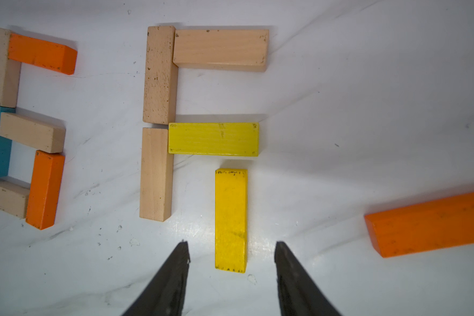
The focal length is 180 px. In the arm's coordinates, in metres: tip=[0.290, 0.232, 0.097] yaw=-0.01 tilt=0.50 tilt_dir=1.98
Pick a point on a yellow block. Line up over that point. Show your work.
Yellow block: pixel (231, 217)
Where the gripper would land: (247, 209)
Offset right in the picture ≈ -0.015 m
Offset up in the picture ≈ -0.008 m
Picture right, in the arm's axes = (cos(yaw), sin(yaw)) = (cos(-0.01), sin(-0.01)) = (1.000, -0.010)
Picture up, in the arm's axes = (-sin(yaw), cos(yaw)) = (0.010, 1.000)
Move = offset right * picture right + offset up * picture up = -0.015 * (1.000, -0.010) + (-0.008) * (0.010, 1.000) = (-0.015, -0.008) m
New position = tip + move = (0.290, 0.232) + (-0.015, -0.008) = (0.275, 0.224) m
Length of the move = sqrt((-0.015)^2 + (-0.008)^2) = 0.017 m
Lined up before moving (within 0.02 m)? 0.017 < 0.02, so yes
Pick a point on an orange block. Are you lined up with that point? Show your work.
Orange block: pixel (429, 223)
Where the gripper would land: (247, 209)
Offset right in the picture ≈ 0.138 m
Offset up in the picture ≈ 0.000 m
Picture right, in the arm's axes = (cos(yaw), sin(yaw)) = (cos(-0.01), sin(-0.01)) = (1.000, -0.010)
Picture up, in the arm's axes = (-sin(yaw), cos(yaw)) = (0.010, 1.000)
Move = offset right * picture right + offset up * picture up = 0.138 * (1.000, -0.010) + 0.000 * (0.010, 1.000) = (0.138, -0.001) m
New position = tip + move = (0.290, 0.232) + (0.138, -0.001) = (0.428, 0.231) m
Length of the move = sqrt(0.138^2 + (-0.001)^2) = 0.138 m
Lined up (within 0.02 m)? 0.138 >= 0.02, so no
